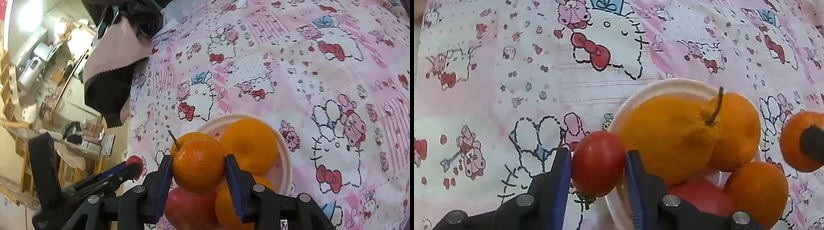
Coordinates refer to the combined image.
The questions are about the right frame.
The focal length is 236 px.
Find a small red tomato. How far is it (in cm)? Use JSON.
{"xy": [598, 163], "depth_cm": 11.2}
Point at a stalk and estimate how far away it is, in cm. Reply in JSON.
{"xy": [719, 103], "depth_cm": 15.0}
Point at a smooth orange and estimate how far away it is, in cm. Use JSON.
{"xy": [738, 130], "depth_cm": 19.1}
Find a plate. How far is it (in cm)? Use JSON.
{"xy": [654, 86], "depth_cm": 24.9}
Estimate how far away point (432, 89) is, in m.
0.223
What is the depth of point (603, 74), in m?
0.265
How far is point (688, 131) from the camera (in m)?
0.157
